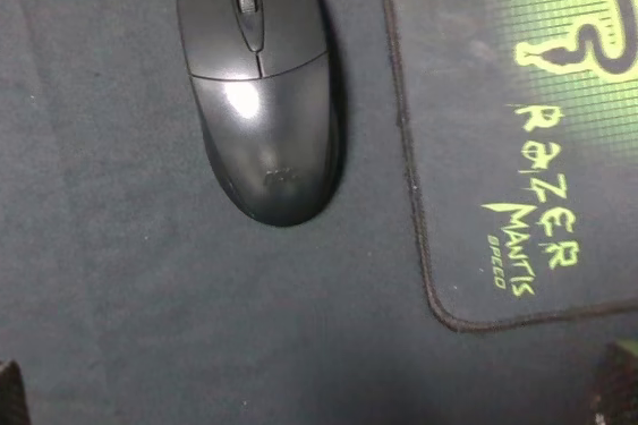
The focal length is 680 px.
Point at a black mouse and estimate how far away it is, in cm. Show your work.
Location: (251, 15)
Opposite edges: (196, 100), (330, 81)
Apparent size = sqrt((330 - 196)**2 + (100 - 81)**2) = 135 px
True size ~ 5.4 cm
Depth = focal length * true size / apparent size = 680 * 5.4 / 135 = 27.2 cm
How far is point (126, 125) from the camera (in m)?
0.303
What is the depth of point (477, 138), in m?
0.302
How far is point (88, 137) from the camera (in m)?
0.303
